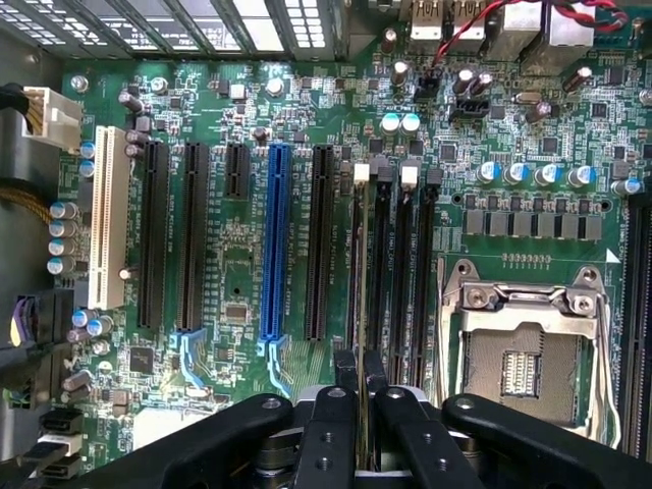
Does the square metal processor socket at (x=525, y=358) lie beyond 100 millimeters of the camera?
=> yes
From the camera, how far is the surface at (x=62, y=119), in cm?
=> Looking through the camera, the surface at (x=62, y=119) is about 18.5 centimeters away.
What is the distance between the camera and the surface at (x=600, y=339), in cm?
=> The distance from the camera to the surface at (x=600, y=339) is 17.9 centimeters.
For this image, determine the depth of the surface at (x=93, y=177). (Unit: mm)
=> The distance from the camera to the surface at (x=93, y=177) is 197 millimeters.
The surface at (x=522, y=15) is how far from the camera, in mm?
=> The estimated depth of the surface at (x=522, y=15) from the camera is 157 millimeters.
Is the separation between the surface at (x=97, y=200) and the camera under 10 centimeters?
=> no
